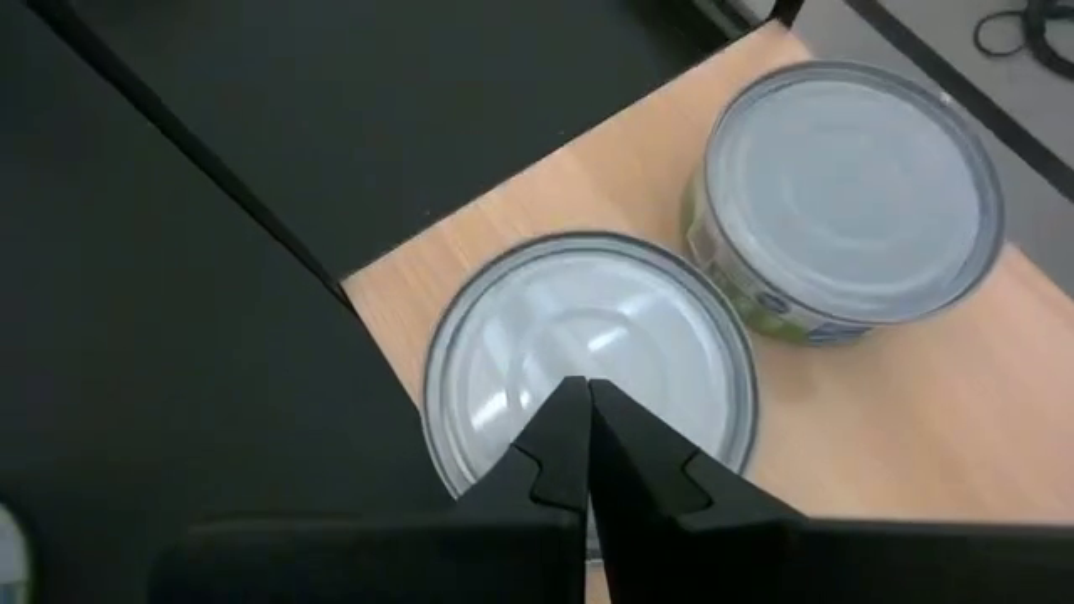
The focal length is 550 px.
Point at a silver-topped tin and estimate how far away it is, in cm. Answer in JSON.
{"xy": [586, 361], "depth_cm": 14.2}
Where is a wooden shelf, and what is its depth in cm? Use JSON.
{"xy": [940, 420], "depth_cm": 16.6}
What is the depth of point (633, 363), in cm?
14.2
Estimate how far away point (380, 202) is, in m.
0.24
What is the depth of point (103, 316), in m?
0.22
